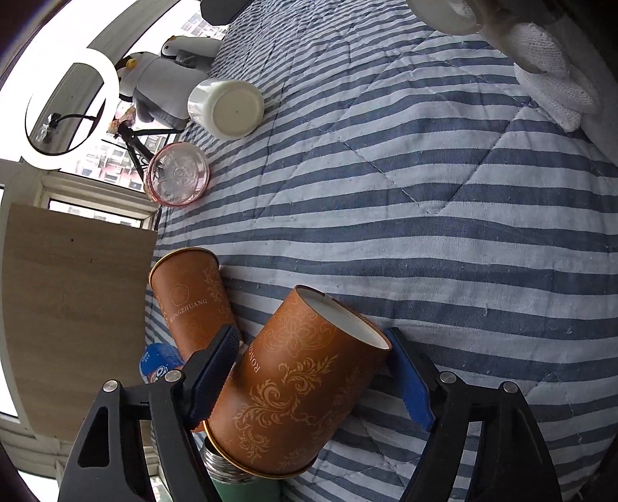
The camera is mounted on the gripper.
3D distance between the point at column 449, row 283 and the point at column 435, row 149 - 7.7 cm
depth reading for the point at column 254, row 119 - 23.2 cm
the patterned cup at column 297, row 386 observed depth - 8.6 cm
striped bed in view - yep
